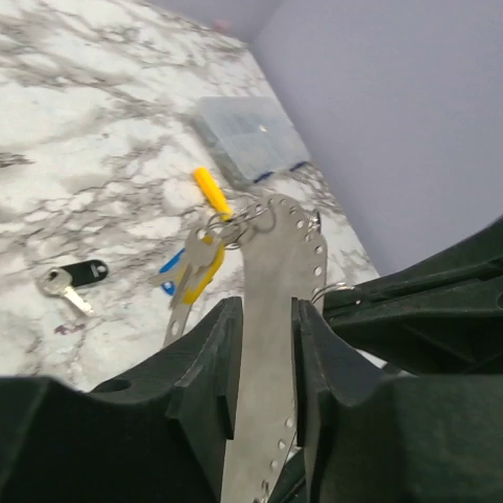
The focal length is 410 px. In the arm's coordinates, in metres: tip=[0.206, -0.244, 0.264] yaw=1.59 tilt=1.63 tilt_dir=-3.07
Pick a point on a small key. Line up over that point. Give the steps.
Small key: pixel (57, 282)
Where the gripper would land: (31, 468)
Gap right in the picture ≈ -0.038 m, ignoring height (the point only appears right of the landing spot because of the viewpoint)
Gap up in the picture ≈ 0.139 m
Picture right, in the arm's axes = (cos(yaw), sin(yaw)) = (cos(1.59), sin(1.59)) = (-0.019, 1.000)
Picture up, in the arm's axes = (-sin(yaw), cos(yaw)) = (-1.000, -0.019)
Move = gap right × picture right + gap up × picture up = -0.038 × (-0.019, 1.000) + 0.139 × (-1.000, -0.019) = (-0.138, -0.041) m
New position = tip + move = (0.206, -0.244) + (-0.138, -0.041) = (0.068, -0.285) m
Distance to move = √((-0.138)² + (-0.041)²) = 0.144 m
Lined up before the move (within 0.02 m)? 0.144 ≥ 0.02, so no
